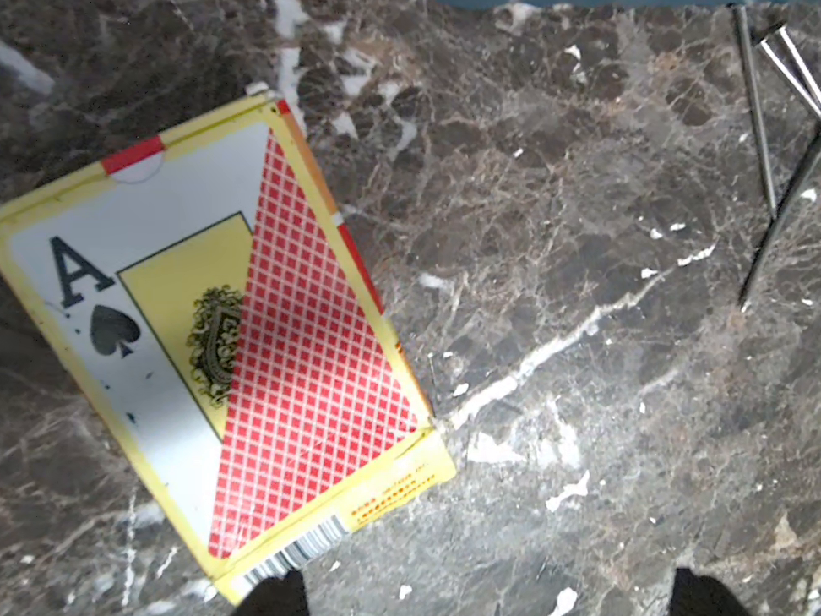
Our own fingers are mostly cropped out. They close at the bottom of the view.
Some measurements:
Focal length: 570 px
distance, fingertips to the playing-card box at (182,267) (inches): 4
